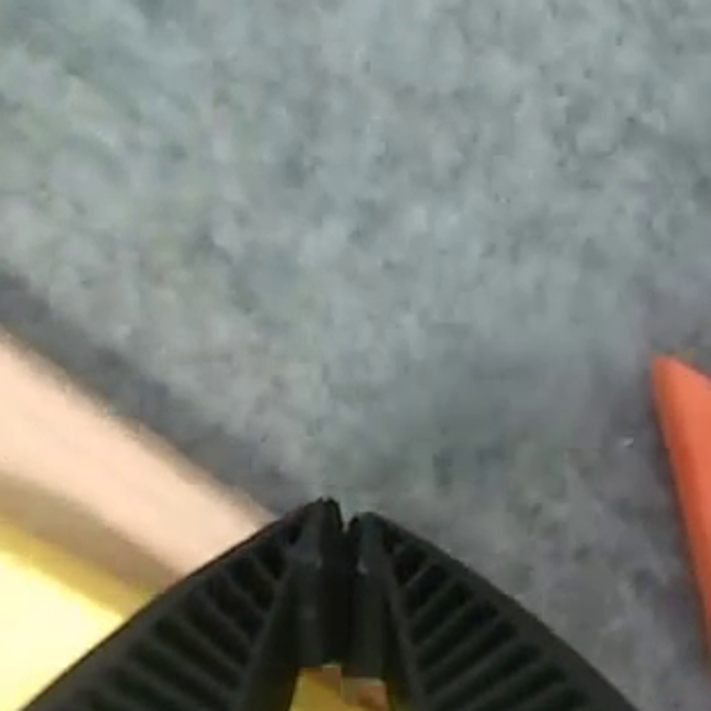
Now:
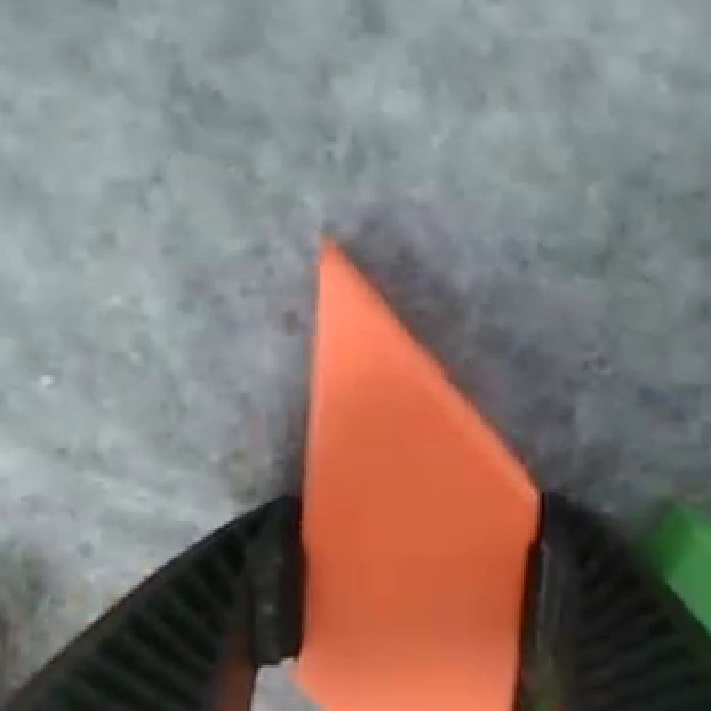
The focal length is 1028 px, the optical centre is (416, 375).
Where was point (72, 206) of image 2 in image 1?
[669, 301]
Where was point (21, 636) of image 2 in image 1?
hidden
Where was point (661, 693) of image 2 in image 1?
on the gripper
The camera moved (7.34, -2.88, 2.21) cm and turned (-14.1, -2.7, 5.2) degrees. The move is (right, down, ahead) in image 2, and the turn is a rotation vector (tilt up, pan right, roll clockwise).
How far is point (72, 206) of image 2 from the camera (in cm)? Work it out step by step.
Match in image 1: (669, 301)
Lens distortion: small
With the camera's turn undone = (669, 301) rotated by (14.1, 2.7, -5.2) degrees = (716, 7)
Disparity in x = 716 − 72 = 644 px
Pixels from centre = 716 − 416 = 300 px
Depth = (focal length × move right − pixels from centre × move ahead) ÷ disparity = (1028 × 7.34 − 300 × 2.21) ÷ 644 = (7545.52 − 663) ÷ 644 = 6882.52 ÷ 644 = 10.7 cm
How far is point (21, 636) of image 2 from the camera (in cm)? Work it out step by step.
Match in image 1: hidden, so can't triangulate
Depth ≈ 12.2 cm
